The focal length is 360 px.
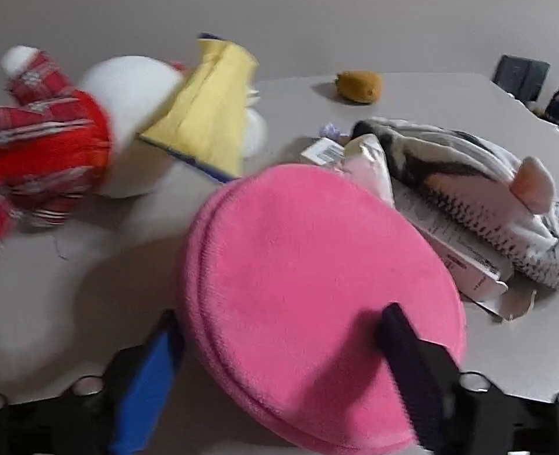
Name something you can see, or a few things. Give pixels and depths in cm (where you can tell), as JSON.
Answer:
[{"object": "penguin-print plush", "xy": [501, 191], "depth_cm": 15.8}, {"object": "round pink cushion", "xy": [314, 273], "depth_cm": 11.1}, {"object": "plush toy", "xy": [5, 144]}, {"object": "flattened paper box", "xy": [460, 261], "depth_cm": 17.7}]

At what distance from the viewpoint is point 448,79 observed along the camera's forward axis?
0.40 meters

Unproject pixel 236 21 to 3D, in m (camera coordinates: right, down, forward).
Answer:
(-0.038, -0.181, 0.277)

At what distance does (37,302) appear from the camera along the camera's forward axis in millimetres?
162

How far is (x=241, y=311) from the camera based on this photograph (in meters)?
0.10

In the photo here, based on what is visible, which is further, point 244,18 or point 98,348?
point 244,18

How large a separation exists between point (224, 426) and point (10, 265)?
15.9 centimetres

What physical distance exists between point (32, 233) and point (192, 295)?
0.545 ft

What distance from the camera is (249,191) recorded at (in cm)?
11.5

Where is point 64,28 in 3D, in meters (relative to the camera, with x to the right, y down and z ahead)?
(-0.173, -0.158, 0.216)

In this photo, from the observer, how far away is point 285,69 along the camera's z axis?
33.3 cm

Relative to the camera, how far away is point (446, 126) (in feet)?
1.04

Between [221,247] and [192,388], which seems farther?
[192,388]

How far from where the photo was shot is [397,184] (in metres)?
0.21

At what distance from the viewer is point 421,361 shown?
3.19 inches

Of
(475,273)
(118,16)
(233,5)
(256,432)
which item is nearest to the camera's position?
(256,432)

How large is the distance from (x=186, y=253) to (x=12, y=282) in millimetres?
147

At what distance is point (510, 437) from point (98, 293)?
0.612ft
